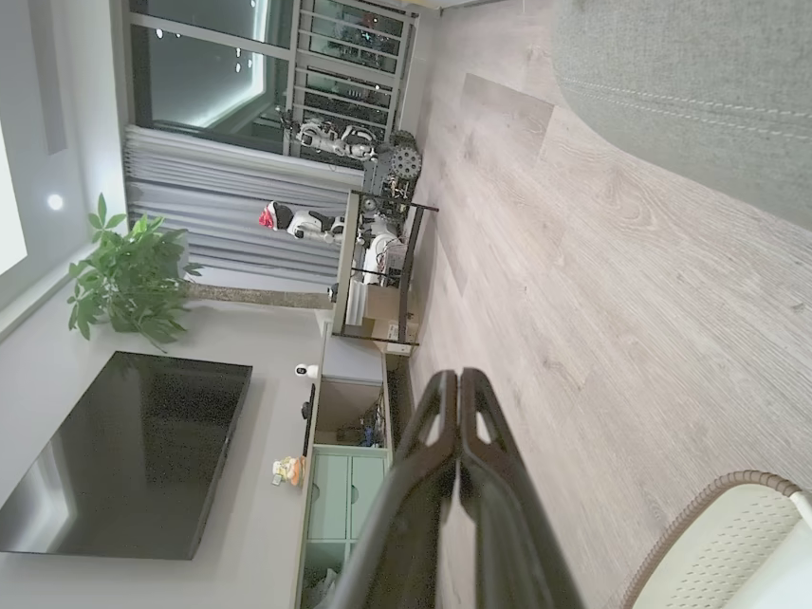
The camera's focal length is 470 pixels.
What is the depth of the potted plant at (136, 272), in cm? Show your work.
Real size ≈ 73.9 cm
Opposite edges: (73, 263), (185, 280)
Size in the image = √((185 − 73)² + (280 − 263)²) = 113 px
Distance from the camera = focal length × real size ÷ size in the image = 470 × 73.9 ÷ 113 = 307.4 cm
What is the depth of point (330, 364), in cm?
244.3
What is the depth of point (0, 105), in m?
2.700
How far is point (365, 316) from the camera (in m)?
2.534
